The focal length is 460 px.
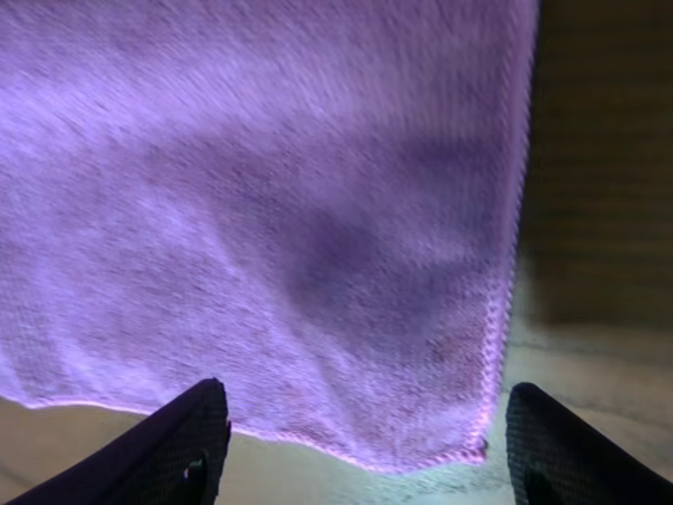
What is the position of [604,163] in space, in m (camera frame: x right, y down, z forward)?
(0.057, -0.019, 0.092)

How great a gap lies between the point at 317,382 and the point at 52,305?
9.9 cm

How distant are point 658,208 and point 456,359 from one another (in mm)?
58

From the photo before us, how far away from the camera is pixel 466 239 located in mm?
107

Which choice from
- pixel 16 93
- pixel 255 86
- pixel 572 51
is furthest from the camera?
pixel 16 93

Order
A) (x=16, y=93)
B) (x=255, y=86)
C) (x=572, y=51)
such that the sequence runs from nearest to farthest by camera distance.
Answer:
(x=572, y=51), (x=255, y=86), (x=16, y=93)

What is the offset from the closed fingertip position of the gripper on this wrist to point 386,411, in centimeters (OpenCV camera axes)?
(0.9, 1.1, 3.5)

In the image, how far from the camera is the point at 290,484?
15.1 cm

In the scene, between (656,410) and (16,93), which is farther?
(16,93)

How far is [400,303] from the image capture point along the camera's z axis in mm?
118

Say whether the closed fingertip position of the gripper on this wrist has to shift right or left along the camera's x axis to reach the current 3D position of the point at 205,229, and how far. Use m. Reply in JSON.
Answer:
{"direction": "left", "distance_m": 0.043}

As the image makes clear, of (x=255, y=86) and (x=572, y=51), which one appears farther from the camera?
(x=255, y=86)

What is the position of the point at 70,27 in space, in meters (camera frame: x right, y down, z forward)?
(-0.067, -0.057, 0.118)

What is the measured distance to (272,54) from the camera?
10.8 centimetres

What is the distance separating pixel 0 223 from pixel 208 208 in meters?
0.083

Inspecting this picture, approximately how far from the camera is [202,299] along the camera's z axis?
140 mm

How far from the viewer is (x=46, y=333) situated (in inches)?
6.64

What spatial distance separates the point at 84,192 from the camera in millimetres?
142

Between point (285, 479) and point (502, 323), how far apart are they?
9.1cm

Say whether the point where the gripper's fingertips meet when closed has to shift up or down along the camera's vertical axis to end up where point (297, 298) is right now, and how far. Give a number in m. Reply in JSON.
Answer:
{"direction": "up", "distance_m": 0.022}

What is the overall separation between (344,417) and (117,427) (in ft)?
0.305

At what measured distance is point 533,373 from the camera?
0.111m

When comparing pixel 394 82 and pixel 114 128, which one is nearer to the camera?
pixel 394 82

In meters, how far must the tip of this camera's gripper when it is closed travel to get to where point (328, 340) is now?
0.036

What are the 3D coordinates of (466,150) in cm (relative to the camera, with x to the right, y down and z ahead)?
(2.9, -2.3, 10.1)

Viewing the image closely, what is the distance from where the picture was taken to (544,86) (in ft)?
0.302

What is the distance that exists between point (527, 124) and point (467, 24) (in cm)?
2.5
